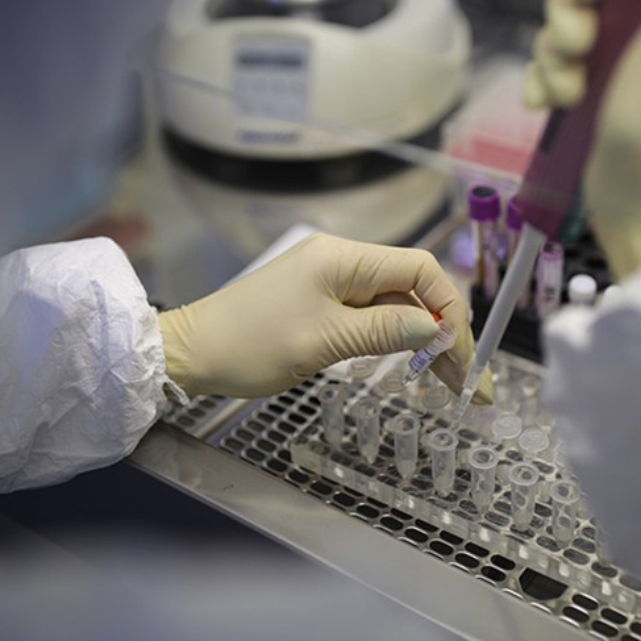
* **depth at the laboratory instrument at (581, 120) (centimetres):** 66.9
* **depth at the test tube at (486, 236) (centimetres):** 89.8
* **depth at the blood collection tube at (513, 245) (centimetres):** 81.9
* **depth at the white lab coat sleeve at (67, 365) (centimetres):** 76.8
